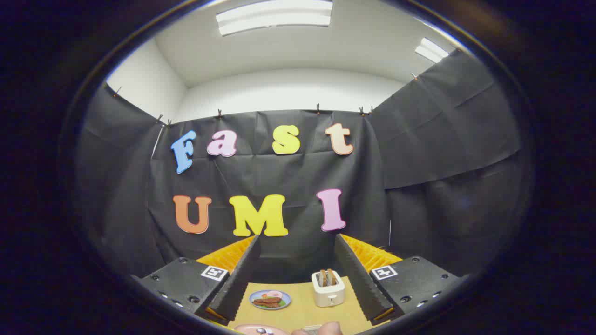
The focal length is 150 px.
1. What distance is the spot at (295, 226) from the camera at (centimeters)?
Estimated at 83.4 cm.
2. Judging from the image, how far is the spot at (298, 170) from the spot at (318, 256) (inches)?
Somewhere around 25.3 in.
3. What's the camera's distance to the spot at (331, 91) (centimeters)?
The camera is 152.0 cm from the spot at (331, 91).
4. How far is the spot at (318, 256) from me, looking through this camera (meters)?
0.776 m.
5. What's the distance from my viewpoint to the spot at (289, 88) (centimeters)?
Around 149.8 cm.
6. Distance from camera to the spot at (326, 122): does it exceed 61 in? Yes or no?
no
